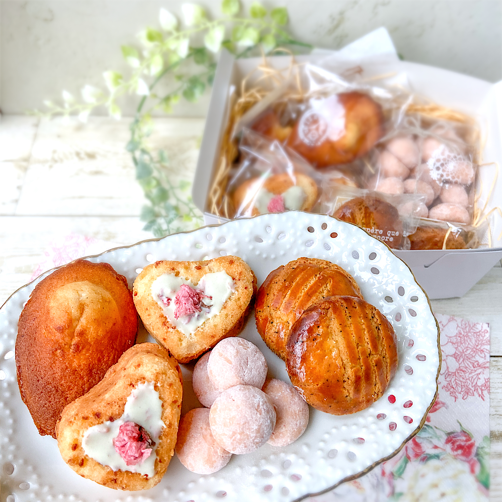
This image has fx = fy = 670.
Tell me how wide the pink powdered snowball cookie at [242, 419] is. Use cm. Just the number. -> 2.5
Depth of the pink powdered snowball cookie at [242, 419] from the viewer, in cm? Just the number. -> 25.8
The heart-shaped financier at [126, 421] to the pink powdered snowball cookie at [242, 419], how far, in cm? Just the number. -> 4.5
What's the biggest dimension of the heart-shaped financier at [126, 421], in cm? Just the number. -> 5.8
